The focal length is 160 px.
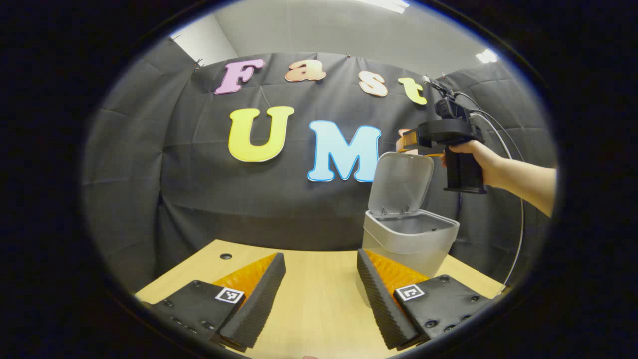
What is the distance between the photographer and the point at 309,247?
0.82 metres

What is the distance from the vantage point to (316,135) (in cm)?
82.2

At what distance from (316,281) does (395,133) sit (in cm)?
101.2

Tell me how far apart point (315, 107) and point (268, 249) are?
94.7cm

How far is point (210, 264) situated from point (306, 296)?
0.45 metres

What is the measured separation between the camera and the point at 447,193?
84.2cm

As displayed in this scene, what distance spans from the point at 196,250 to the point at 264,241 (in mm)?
566

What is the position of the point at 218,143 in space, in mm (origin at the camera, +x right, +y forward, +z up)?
(-585, 781, 277)

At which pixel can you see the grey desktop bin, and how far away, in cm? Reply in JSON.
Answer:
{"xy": [409, 243], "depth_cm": 27.5}

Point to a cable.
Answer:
[522,225]

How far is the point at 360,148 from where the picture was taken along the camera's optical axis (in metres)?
0.84

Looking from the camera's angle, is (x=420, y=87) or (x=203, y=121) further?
(x=420, y=87)

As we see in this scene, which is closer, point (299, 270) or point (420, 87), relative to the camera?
point (299, 270)

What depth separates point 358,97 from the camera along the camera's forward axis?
2.793ft

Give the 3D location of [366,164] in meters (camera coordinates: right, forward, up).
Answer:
(0.274, 0.845, 0.128)

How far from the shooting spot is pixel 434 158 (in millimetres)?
895

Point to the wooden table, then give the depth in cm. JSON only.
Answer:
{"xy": [309, 304], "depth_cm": 37.1}

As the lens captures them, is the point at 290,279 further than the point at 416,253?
Yes

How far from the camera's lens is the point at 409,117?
89.0cm

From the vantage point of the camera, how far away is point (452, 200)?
0.82 m
